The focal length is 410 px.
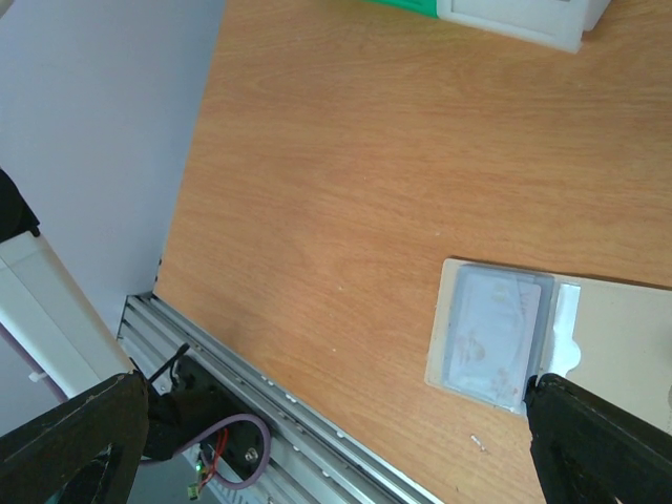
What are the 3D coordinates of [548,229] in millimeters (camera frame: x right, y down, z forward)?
(153, -14, 292)

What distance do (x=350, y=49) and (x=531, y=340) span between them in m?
0.340

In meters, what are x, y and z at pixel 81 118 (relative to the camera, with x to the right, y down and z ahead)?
(-0.365, -0.190, 0.593)

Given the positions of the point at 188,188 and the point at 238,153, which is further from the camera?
the point at 188,188

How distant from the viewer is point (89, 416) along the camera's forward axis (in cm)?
7.4

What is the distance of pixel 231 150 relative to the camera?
565 millimetres

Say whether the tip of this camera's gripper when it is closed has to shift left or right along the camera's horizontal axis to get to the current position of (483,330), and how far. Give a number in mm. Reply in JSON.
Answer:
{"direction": "right", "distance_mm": 110}

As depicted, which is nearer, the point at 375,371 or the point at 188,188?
the point at 375,371

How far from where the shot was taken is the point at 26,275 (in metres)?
0.297

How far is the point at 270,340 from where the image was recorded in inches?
18.43

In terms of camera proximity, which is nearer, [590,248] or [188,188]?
[590,248]

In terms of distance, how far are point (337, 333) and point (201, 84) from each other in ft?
1.705

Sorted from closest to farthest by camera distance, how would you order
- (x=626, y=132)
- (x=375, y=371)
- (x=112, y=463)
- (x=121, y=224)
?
(x=112, y=463) < (x=626, y=132) < (x=375, y=371) < (x=121, y=224)

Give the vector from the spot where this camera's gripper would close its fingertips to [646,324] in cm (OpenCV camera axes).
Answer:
(18.8, 1.2, 15.0)

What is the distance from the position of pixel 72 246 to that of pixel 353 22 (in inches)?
20.60

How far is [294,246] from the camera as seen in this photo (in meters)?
0.460

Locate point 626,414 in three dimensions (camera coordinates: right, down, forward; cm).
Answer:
(5.1, 2.8, 7.0)

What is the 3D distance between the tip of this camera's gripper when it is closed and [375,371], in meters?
0.290

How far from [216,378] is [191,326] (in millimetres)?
100

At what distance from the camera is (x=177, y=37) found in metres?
0.655

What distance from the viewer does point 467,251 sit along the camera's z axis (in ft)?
1.080

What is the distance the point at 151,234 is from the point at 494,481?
2.068ft

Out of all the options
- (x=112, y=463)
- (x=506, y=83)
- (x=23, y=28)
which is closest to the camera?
(x=112, y=463)

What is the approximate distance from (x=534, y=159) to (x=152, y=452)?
1.461 feet

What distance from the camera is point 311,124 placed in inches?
18.35

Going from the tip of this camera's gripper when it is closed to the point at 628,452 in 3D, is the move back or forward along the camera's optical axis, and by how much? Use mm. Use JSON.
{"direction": "back", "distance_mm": 33}

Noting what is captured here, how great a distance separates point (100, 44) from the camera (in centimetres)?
58.5
